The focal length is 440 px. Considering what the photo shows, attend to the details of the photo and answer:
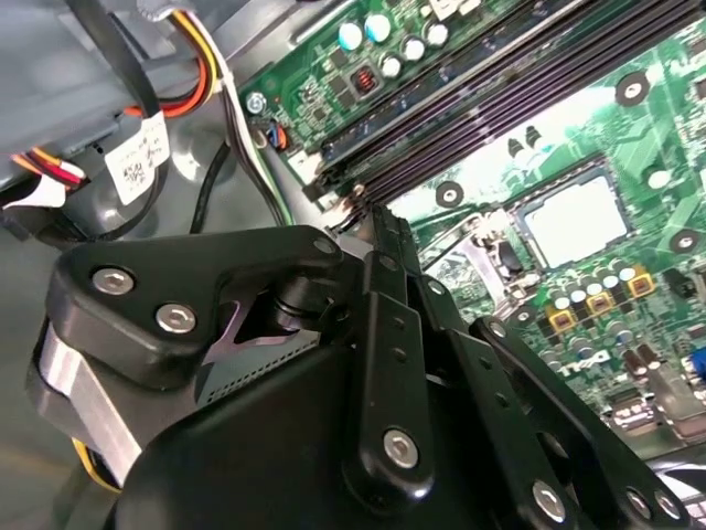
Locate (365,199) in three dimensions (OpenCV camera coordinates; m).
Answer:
(0.006, -0.026, 0.177)

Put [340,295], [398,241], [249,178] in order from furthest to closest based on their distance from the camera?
1. [249,178]
2. [398,241]
3. [340,295]

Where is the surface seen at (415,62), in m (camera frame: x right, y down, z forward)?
(0.022, -0.068, 0.148)

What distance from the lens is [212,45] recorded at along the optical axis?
0.143 meters

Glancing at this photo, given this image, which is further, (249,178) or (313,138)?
(249,178)

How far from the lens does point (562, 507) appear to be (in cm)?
6.6

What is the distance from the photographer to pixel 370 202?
0.178 m

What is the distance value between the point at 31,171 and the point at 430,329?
12.0 centimetres

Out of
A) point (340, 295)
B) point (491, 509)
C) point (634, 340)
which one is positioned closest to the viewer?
point (491, 509)

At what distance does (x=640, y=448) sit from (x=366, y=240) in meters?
0.198

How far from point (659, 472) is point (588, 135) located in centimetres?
14.6

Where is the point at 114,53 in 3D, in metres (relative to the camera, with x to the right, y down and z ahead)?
(-0.053, -0.047, 0.096)

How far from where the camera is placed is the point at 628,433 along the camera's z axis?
9.29 inches

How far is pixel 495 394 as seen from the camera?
0.086 m

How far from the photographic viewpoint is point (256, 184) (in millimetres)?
182

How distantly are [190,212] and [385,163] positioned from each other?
95 millimetres

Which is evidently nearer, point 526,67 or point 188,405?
point 188,405

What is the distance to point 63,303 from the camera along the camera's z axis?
0.222 feet

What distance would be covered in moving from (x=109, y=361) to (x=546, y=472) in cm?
7.4

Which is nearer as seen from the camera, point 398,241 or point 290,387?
point 290,387

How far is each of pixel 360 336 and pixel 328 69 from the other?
111 mm

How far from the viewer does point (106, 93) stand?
0.096 metres

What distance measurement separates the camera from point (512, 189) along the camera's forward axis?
181mm
